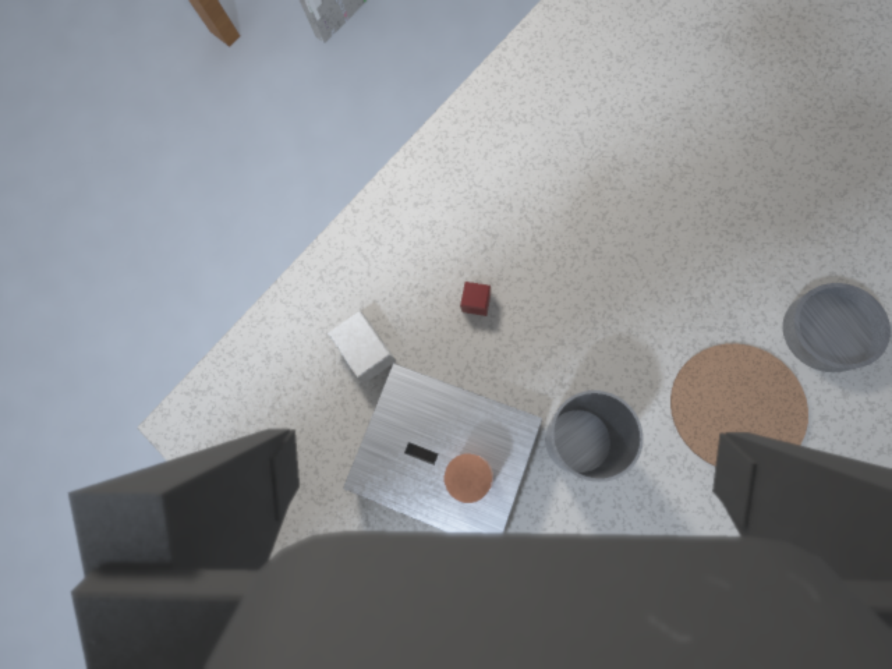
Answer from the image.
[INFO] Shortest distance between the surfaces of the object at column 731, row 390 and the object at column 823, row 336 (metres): 0.01
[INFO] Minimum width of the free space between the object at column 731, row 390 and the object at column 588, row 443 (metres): 0.05
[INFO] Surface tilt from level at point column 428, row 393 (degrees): 0
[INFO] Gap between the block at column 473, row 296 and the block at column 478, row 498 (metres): 0.06
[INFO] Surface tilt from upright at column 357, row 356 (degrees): 90
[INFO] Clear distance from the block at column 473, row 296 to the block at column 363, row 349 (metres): 0.07
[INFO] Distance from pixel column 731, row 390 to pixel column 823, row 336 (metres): 0.08
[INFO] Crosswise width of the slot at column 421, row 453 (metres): 0.01
